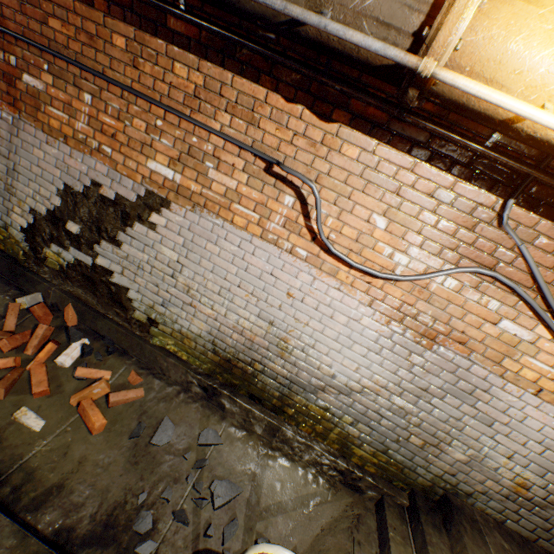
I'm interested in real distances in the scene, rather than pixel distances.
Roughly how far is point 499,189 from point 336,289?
4.54 ft

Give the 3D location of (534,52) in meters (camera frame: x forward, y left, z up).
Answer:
(1.06, -0.98, 0.86)

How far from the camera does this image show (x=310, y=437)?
2955 millimetres

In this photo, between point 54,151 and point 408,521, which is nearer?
point 408,521

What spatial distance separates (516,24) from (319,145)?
1.29 m

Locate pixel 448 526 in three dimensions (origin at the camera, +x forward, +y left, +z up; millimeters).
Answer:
(2529, -1569, -2280)

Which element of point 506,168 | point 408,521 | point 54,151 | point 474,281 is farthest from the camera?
point 54,151

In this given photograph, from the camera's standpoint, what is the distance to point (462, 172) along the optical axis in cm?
195

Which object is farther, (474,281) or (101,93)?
(101,93)

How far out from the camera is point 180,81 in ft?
7.70

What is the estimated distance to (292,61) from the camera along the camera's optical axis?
5.43 feet

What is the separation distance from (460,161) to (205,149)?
6.65ft

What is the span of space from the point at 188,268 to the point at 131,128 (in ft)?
4.68

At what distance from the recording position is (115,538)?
2.05 metres

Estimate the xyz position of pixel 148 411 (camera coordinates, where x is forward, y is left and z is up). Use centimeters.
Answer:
(283, 131, -137)

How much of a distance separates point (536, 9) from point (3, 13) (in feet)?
13.7

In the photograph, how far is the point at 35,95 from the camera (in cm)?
280

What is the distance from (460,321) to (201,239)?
2.46 meters

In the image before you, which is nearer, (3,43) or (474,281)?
(474,281)

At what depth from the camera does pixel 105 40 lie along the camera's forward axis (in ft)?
7.90

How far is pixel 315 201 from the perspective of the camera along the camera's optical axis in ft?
7.10

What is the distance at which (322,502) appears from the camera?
271 cm

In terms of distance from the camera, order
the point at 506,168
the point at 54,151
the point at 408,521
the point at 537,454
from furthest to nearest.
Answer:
the point at 54,151, the point at 408,521, the point at 537,454, the point at 506,168
